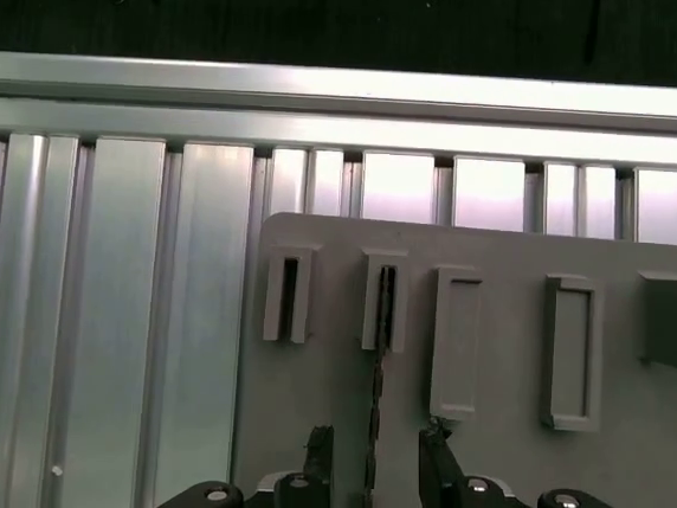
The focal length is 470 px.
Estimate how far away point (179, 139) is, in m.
0.203
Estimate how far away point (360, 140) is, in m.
0.202
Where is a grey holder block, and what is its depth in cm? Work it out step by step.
Pixel: (573, 347)
Edges: (570, 430), (575, 276)
Span in the image = √((575 − 570)² + (430 − 276)²) = 154 px
Actual span ≈ 5.9 cm
Depth = focal length × actual span ÷ span in the image = 470 × 5.9 ÷ 154 = 18.0 cm
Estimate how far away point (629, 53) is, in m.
1.015
